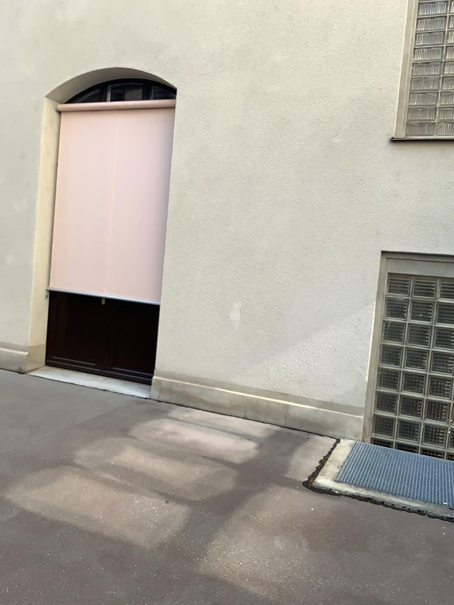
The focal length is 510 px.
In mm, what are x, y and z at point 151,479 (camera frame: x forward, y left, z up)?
(3295, 497, -1162)

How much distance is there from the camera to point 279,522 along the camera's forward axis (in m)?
2.89

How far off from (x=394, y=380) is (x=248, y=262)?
5.56 feet

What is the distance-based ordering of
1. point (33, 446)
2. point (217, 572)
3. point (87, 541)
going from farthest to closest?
point (33, 446), point (87, 541), point (217, 572)

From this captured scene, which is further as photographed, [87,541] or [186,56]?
[186,56]

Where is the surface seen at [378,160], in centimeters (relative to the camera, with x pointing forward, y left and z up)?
(436, -129, 120)

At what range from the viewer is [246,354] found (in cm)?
484

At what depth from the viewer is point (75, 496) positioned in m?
2.99

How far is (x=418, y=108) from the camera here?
14.0 ft

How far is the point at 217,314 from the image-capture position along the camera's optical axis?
4953 millimetres

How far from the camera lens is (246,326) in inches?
190

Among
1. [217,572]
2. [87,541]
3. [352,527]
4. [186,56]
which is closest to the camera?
[217,572]

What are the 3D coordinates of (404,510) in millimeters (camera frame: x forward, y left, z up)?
(3146, -1092, -1300)

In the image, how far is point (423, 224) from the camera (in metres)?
4.23

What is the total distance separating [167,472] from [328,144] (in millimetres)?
3060

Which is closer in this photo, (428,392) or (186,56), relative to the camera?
(428,392)

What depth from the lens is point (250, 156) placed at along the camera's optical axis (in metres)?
4.78

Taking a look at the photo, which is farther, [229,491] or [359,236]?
[359,236]

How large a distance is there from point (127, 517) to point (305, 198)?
3.05 m

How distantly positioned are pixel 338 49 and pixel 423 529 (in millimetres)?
3844

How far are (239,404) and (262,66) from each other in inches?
125

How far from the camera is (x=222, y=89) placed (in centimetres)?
486

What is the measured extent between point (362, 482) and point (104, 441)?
1911 mm
